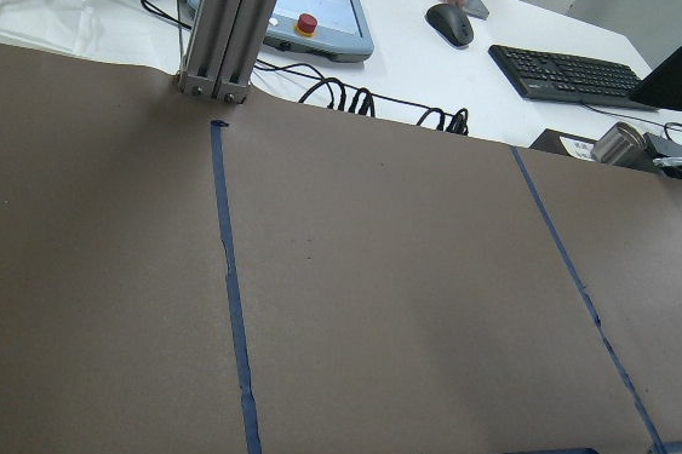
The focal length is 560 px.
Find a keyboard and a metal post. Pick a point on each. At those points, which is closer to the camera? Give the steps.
Keyboard: at (567, 72), depth ~ 114.0 cm
Metal post: at (219, 41), depth ~ 51.3 cm
Depths: 51.3 < 114.0
Closer: metal post
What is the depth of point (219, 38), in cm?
51.0
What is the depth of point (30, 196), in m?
0.43
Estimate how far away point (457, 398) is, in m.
0.47
